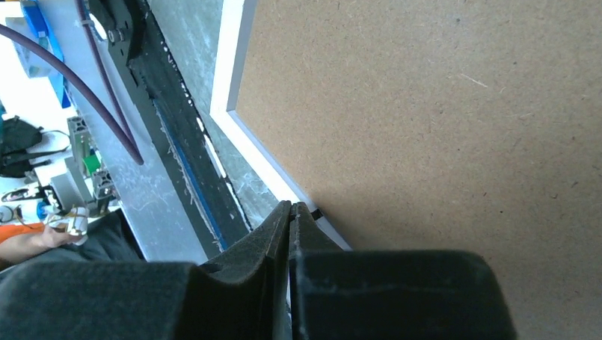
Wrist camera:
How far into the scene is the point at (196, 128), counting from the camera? 25.1 cm
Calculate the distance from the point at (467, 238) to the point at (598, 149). 4.4 cm
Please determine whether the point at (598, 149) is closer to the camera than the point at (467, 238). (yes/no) yes
